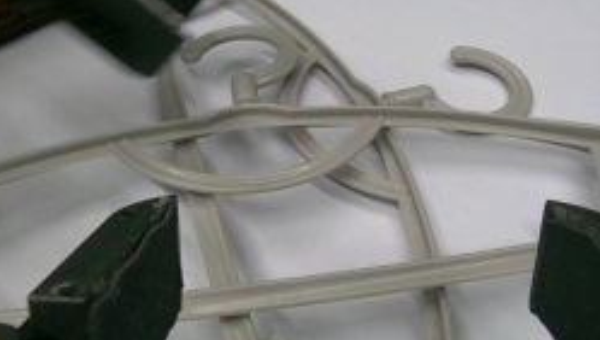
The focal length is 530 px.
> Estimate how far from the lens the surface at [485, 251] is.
19.7 cm
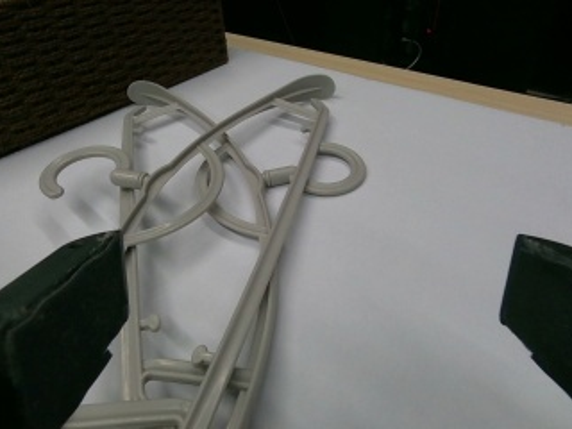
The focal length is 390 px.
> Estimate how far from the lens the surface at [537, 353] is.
8.2 cm
